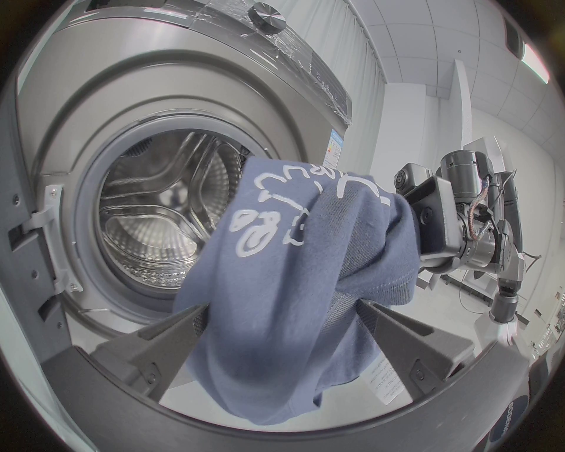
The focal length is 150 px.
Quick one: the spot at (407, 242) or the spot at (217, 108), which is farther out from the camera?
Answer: the spot at (217, 108)
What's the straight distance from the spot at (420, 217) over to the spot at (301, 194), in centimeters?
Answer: 8.5 cm
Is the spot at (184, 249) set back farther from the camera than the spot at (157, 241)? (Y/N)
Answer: Y
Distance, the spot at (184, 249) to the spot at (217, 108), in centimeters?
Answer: 46.3 cm
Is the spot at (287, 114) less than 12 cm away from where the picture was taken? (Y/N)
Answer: N
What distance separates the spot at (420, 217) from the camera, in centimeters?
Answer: 8.2 cm
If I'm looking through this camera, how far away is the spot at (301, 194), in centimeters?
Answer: 9.9 cm
